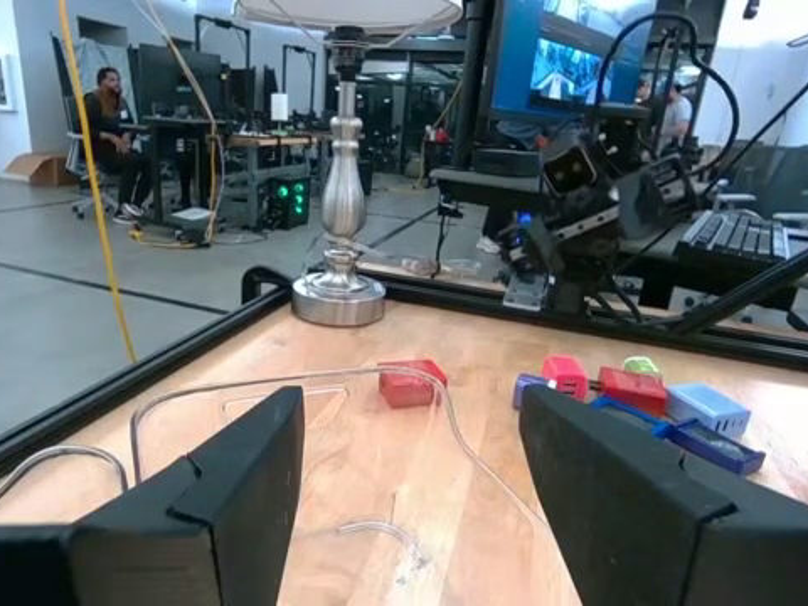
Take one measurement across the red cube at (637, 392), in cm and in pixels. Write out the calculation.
Actual size ≈ 5.7 cm
Opposite edges: (602, 386), (667, 398)
Size in pixels = √((667 - 602)² + (398 - 386)²) = 66 px
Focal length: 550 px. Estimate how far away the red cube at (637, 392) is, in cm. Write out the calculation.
Distance from the camera = focal length × actual size / size in pixels = 550 × 5.7 / 66 = 47.5 cm
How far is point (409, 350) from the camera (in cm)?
62.1
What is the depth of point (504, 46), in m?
1.049
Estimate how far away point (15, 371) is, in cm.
218.1
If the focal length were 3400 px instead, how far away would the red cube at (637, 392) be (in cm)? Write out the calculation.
Distance from the camera = focal length × actual size / size in pixels = 3400 × 5.7 / 66 = 293.6 cm
